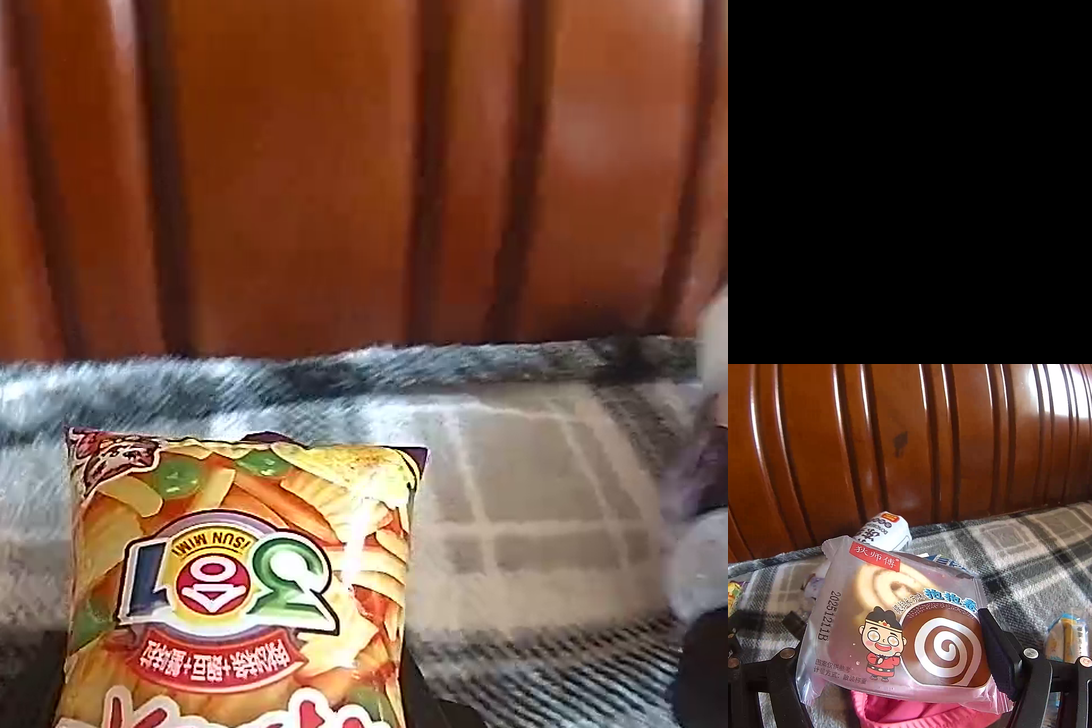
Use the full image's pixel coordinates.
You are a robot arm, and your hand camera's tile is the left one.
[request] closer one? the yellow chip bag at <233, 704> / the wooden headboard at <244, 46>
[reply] the yellow chip bag
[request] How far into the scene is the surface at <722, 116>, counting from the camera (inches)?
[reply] 10.9 inches
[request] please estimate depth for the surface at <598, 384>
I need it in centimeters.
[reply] 27.2 centimeters
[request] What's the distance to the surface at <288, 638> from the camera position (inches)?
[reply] 3.3 inches
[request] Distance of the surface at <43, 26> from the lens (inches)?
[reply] 7.5 inches
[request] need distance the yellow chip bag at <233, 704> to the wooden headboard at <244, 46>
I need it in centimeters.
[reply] 19.4 centimeters
